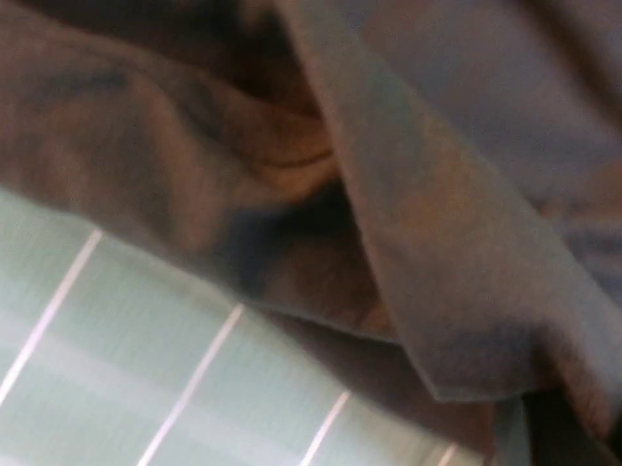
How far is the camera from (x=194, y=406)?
191mm

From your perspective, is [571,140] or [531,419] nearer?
[531,419]

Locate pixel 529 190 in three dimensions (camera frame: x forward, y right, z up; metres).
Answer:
(0.192, 0.072, 0.014)

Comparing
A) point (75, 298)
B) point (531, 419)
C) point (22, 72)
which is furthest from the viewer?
point (75, 298)

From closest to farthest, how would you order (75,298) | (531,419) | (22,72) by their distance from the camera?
(531,419), (22,72), (75,298)

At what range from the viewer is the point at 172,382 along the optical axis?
18.8 cm

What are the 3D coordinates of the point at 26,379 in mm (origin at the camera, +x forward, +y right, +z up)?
(181, -85, -44)

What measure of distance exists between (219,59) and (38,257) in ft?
0.252

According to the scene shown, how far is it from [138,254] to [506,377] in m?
0.116

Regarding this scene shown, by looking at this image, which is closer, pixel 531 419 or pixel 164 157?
pixel 531 419

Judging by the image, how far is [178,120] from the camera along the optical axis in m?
0.161

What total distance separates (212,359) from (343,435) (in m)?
0.053

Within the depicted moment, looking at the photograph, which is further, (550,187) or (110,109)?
(550,187)

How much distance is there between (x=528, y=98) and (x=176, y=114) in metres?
0.109

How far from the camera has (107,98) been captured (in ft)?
0.520

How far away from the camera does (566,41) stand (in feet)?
0.609

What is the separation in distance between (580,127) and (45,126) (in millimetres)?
161

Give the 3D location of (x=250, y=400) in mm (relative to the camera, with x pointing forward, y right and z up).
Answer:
(194, -20, -56)

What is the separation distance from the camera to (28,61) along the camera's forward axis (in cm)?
15.5

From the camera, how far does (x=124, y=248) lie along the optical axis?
0.175 meters

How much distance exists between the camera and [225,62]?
165 mm

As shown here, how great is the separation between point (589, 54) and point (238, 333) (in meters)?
0.144

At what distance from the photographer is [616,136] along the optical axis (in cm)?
19.5
